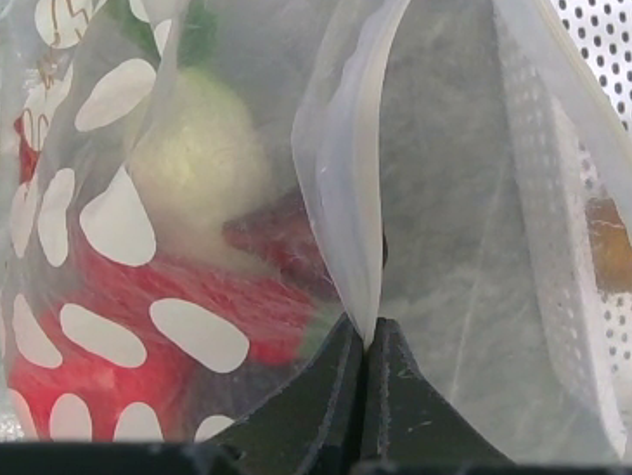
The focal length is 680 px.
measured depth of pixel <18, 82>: 323 millimetres
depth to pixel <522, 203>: 391 millimetres
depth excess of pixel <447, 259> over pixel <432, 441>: 302 millimetres
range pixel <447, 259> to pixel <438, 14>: 136 millimetres
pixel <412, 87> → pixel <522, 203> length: 95 millimetres
